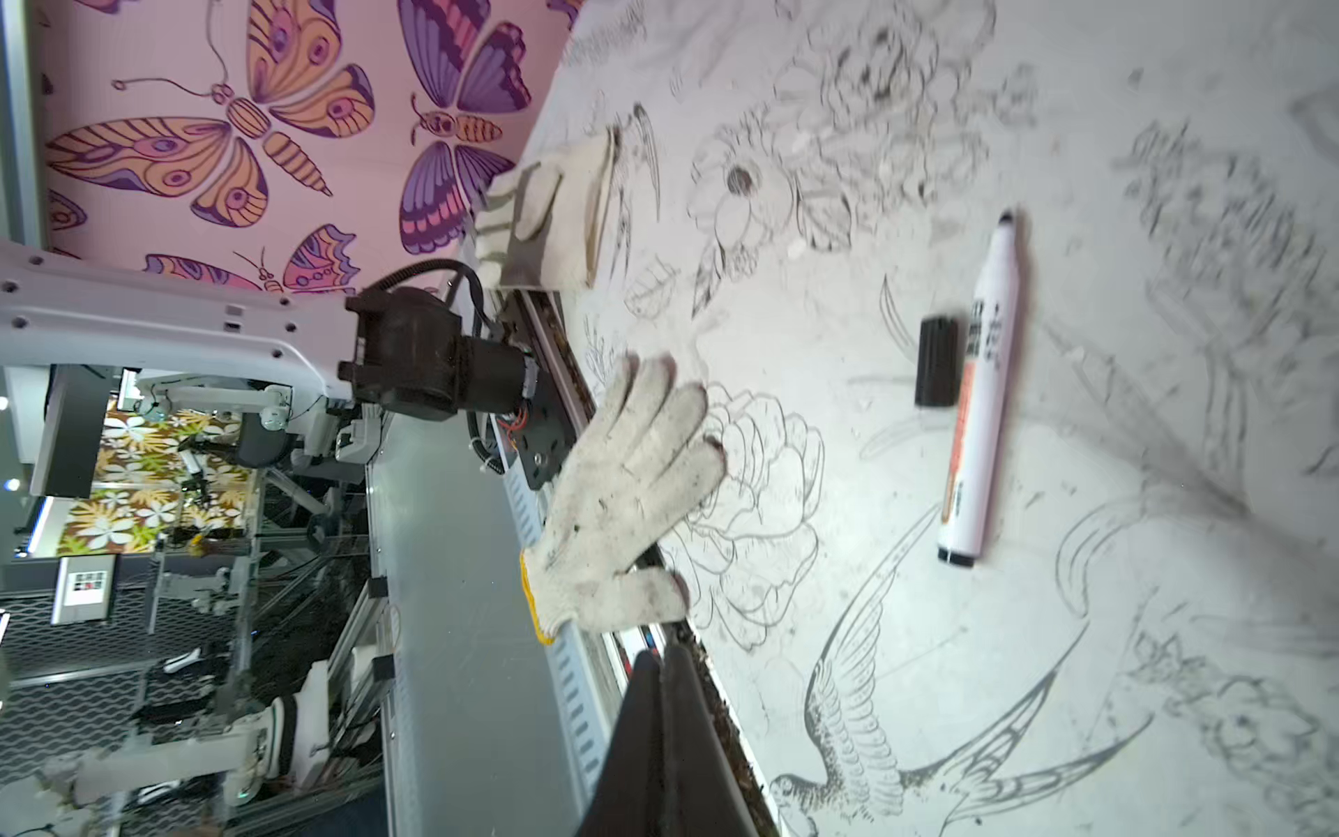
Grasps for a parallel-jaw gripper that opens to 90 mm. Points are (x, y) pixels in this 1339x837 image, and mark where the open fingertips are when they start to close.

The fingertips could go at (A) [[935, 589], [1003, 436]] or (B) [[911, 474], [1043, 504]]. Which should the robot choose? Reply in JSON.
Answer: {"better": "B", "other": "finger_hits_object"}

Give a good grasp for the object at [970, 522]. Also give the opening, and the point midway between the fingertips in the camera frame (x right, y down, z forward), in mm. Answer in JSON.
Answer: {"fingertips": [[893, 384], [1044, 393]], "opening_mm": 52, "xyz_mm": [122, -8, 188]}

